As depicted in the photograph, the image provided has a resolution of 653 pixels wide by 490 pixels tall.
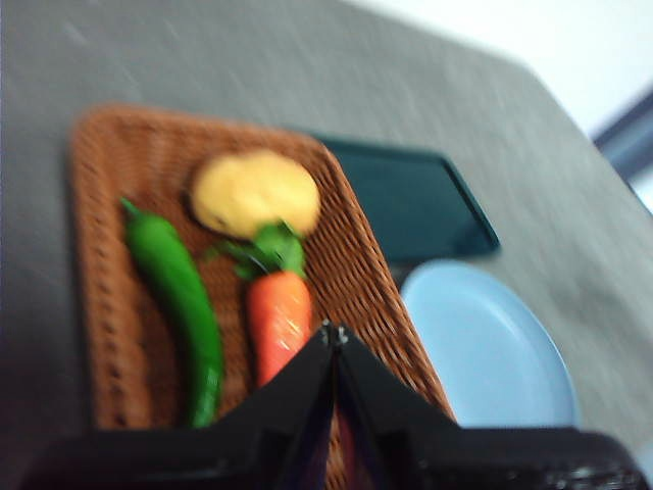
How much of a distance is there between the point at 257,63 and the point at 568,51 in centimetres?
86.7

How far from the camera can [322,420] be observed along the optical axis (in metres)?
0.11

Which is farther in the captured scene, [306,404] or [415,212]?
[415,212]

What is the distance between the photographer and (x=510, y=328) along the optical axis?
476 millimetres

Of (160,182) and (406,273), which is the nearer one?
(160,182)

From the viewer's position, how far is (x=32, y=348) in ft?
0.82

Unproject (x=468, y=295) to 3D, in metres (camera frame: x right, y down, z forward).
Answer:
(0.136, 0.051, 0.470)

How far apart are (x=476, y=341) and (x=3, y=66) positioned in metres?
0.46

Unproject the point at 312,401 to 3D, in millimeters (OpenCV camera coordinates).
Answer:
(-4, 30, 90)

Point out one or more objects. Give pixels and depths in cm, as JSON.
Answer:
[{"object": "potato", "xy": [255, 191], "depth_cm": 30.8}, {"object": "wicker basket", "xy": [97, 245], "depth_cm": 23.6}, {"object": "carrot", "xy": [279, 320], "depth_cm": 28.4}, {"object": "green chili pepper", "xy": [183, 296], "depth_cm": 26.6}]

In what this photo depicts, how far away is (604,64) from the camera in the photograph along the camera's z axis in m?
1.13

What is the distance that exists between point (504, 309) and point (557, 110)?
0.73m

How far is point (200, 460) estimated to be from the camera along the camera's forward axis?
0.05 meters

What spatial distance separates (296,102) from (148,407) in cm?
36.8

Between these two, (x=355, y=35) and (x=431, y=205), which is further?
(x=355, y=35)

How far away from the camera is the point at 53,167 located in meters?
0.32

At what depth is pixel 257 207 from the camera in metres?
0.31

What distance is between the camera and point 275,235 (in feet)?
1.03
